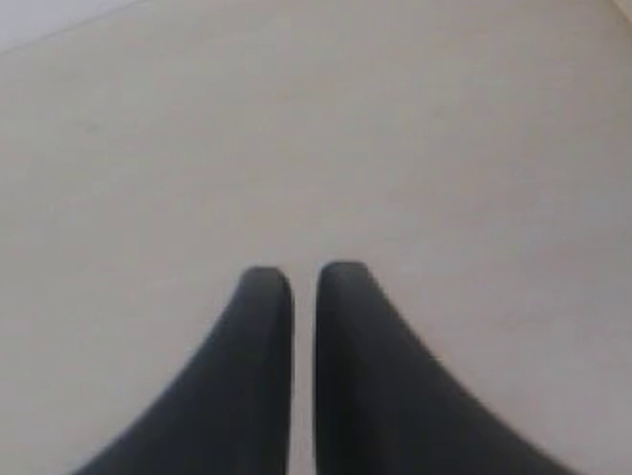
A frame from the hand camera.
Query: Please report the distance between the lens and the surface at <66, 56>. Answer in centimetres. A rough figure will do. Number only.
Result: 67
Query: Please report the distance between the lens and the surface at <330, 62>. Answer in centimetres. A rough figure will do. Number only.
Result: 53
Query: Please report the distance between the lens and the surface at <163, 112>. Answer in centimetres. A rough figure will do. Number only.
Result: 56
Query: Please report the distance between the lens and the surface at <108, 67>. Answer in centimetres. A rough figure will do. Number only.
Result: 63
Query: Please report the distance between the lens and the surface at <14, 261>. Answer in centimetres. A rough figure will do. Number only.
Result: 50
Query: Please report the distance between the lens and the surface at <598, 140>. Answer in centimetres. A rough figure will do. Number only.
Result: 40
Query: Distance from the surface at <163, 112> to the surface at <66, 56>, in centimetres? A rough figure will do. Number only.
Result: 15
